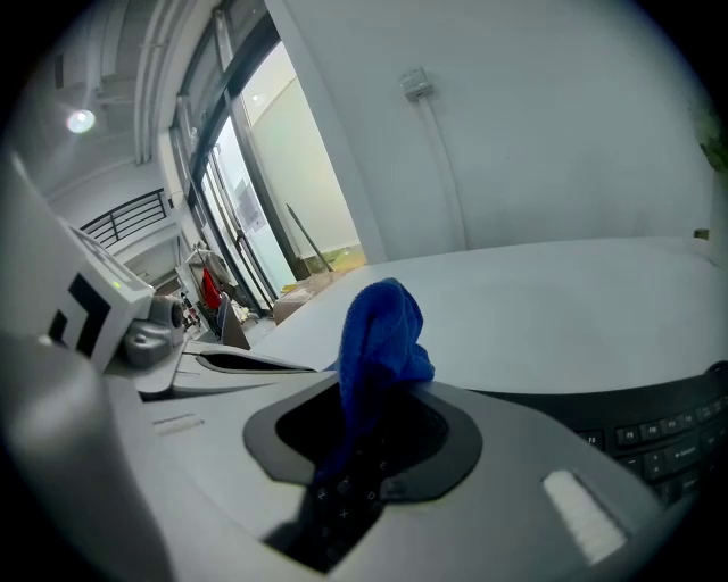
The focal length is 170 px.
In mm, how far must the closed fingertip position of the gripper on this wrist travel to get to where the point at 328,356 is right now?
129

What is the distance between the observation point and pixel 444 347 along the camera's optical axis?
170 millimetres

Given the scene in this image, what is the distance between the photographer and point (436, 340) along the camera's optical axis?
0.183 metres

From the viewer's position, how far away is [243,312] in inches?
95.13

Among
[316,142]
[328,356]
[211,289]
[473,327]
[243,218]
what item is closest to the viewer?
[473,327]

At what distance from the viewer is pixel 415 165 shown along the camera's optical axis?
44.2cm

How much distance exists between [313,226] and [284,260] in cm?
51.2

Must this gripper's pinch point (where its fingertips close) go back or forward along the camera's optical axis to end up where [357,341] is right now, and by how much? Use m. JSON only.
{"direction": "back", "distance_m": 0.028}

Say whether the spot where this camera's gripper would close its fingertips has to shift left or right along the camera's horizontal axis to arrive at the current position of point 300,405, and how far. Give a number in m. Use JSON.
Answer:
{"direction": "left", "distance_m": 0.021}

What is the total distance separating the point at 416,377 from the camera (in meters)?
0.089

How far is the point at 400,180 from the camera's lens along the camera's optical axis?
483mm

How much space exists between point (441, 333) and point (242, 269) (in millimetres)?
2648

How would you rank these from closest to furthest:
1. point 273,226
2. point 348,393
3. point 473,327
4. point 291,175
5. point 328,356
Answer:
point 348,393 < point 473,327 < point 328,356 < point 291,175 < point 273,226

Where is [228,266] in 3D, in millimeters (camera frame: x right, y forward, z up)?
(-2130, 2200, 282)

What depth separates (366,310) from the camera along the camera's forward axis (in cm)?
8.2

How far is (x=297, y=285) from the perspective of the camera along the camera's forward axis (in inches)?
31.99

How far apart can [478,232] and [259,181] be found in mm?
1543

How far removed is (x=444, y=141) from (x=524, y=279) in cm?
42.5

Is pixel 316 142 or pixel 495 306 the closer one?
pixel 495 306

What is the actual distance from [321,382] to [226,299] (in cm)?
83.2

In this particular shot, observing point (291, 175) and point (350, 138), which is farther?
point (291, 175)

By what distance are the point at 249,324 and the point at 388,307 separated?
309.7 cm

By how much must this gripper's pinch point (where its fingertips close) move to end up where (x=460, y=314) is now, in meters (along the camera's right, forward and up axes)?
(0.127, 0.099, 0.015)

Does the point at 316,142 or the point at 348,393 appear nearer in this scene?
the point at 348,393

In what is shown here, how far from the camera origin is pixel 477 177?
0.383 m

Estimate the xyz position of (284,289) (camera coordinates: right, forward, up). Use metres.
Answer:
(-0.498, 0.980, -0.026)

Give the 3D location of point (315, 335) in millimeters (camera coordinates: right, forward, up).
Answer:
(-87, 276, -86)
